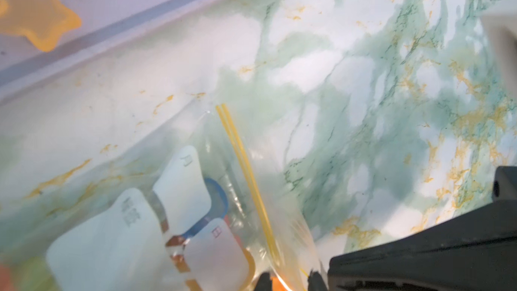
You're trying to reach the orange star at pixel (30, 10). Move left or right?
My answer: left.
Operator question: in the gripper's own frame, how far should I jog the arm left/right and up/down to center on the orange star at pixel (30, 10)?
Go 7.8 centimetres left and 8.7 centimetres up.
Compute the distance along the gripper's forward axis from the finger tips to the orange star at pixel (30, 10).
2.4 centimetres along the approach axis.
